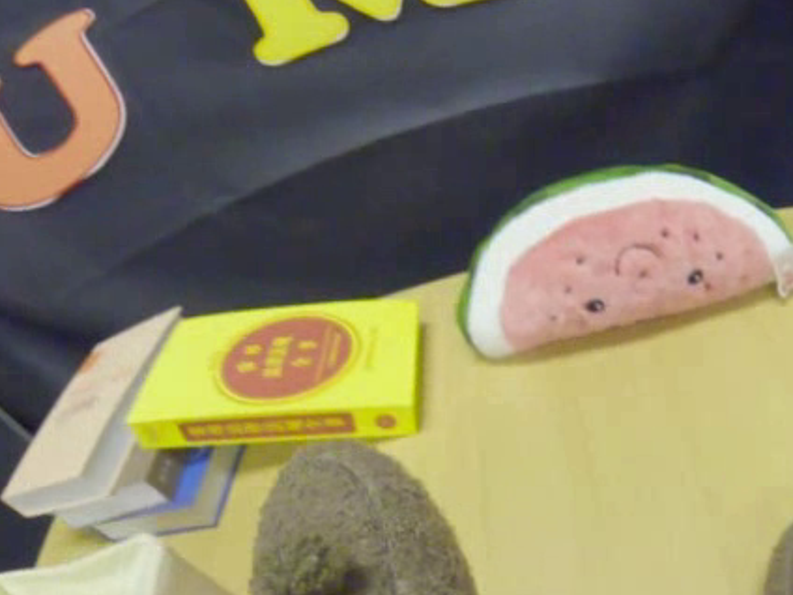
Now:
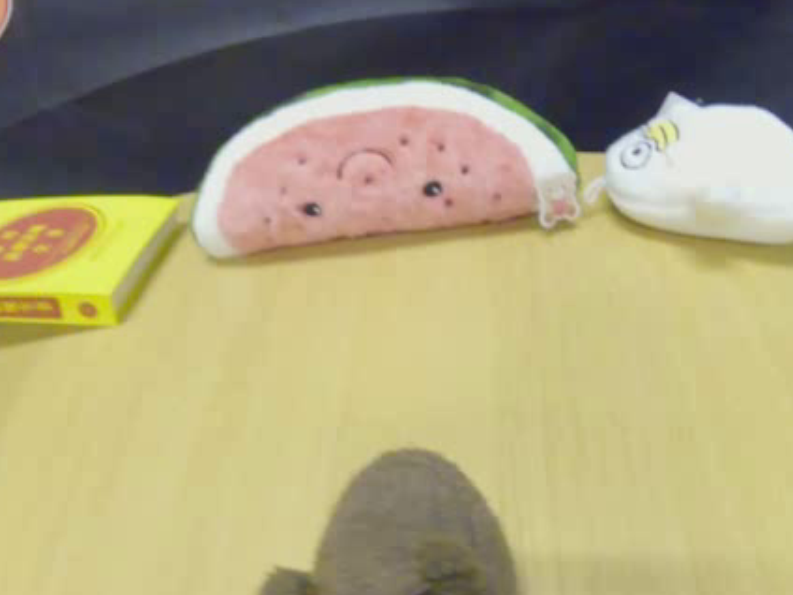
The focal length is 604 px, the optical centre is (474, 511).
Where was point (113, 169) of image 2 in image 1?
[298, 272]
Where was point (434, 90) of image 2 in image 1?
[665, 180]
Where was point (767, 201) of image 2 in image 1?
out of view
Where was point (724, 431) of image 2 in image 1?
out of view
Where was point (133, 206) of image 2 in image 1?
[373, 312]
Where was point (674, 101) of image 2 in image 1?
out of view
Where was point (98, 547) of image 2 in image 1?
out of view
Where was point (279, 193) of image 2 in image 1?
[564, 293]
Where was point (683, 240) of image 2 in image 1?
out of view
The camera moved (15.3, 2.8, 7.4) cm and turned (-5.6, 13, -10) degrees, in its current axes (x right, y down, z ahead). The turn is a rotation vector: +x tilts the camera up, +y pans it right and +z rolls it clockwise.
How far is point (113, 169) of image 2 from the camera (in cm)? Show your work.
In image 1: (298, 272)
Lens distortion: too large to triangulate
Estimated depth ≈ 57.2 cm
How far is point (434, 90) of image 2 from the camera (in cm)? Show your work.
In image 1: (665, 180)
Lens distortion: too large to triangulate
Estimated depth ≈ 33.5 cm
